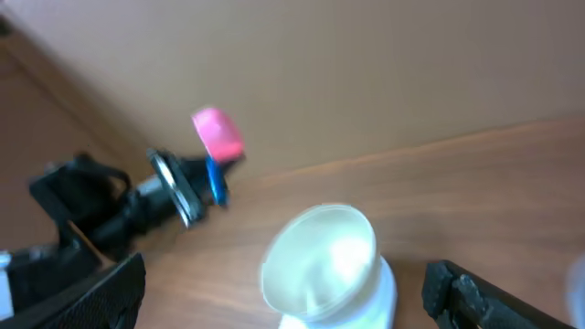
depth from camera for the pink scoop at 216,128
About 0.35 m
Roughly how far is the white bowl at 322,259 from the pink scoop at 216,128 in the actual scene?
About 0.26 m
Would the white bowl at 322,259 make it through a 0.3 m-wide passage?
Yep
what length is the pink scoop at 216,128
About 0.07 m
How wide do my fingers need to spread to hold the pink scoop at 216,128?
About 0.04 m
